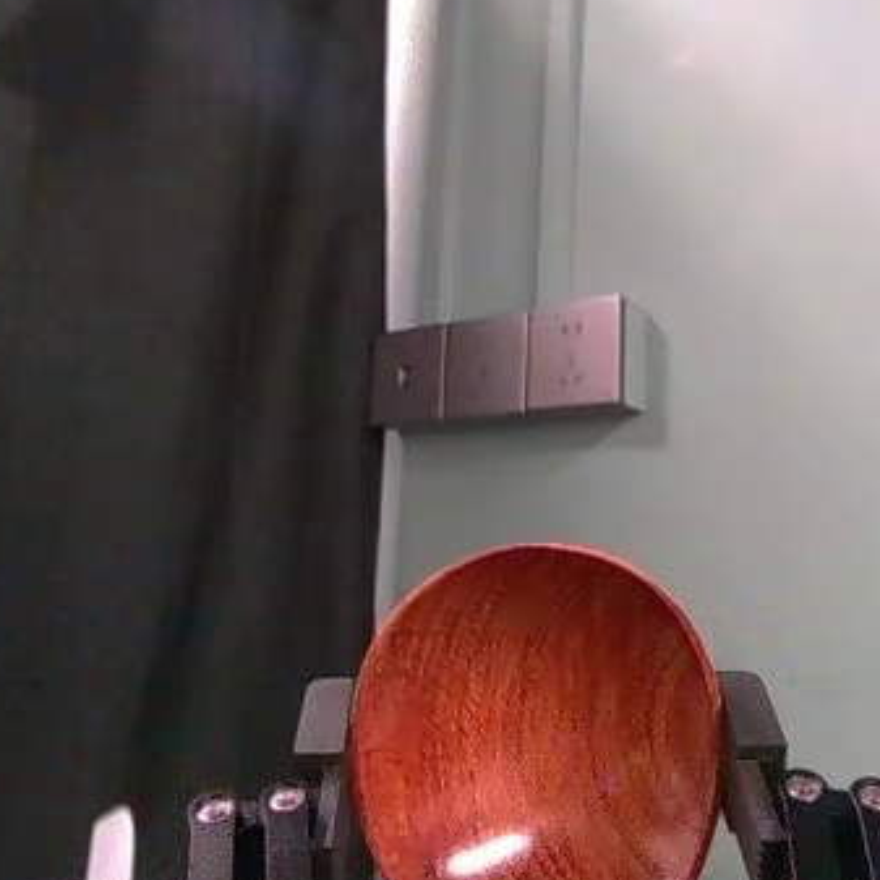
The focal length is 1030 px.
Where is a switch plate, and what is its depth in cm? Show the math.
Location: (484, 374)
Endpoints: (484, 319), (484, 419)
Span in pixels = 419 − 319 = 100 px
Physical span ≈ 8.4 cm
Depth = focal length × physical span ÷ span in pixels = 1030 × 8.4 ÷ 100 = 86.5 cm
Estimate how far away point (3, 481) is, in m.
0.79
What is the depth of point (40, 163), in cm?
83.9
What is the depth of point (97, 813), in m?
0.79
